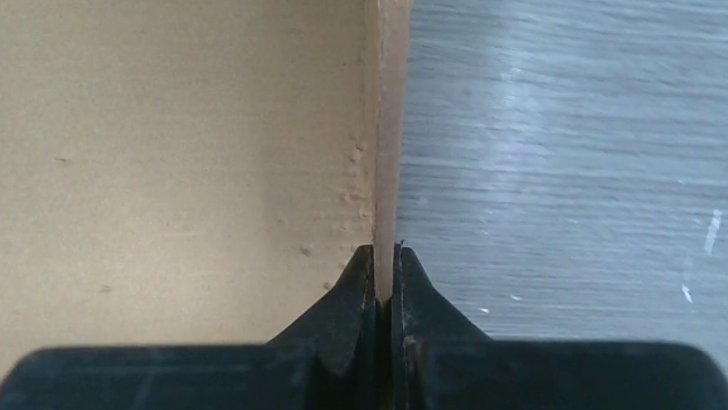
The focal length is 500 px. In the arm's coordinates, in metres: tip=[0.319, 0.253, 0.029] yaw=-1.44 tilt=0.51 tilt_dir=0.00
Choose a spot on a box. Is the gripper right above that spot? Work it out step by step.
Box: pixel (202, 41)
Going straight down, the gripper lands at: (380, 232)
Error right in the image ~ -0.048 m
Error up in the image ~ 0.061 m
Image right, in the arm's axes = (cos(yaw), sin(yaw)) = (cos(-1.44), sin(-1.44)) = (0.130, -0.991)
Image up, in the arm's axes = (-sin(yaw), cos(yaw)) = (0.991, 0.130)
Move = error right * image right + error up * image up = -0.048 * (0.130, -0.991) + 0.061 * (0.991, 0.130) = (0.054, 0.055) m
Goal = tip + move = (0.319, 0.253) + (0.054, 0.055) = (0.373, 0.308) m
Length of the move = sqrt(0.054**2 + 0.055**2) = 0.077 m
Lined up (within 0.02 m)? 0.077 >= 0.02, so no
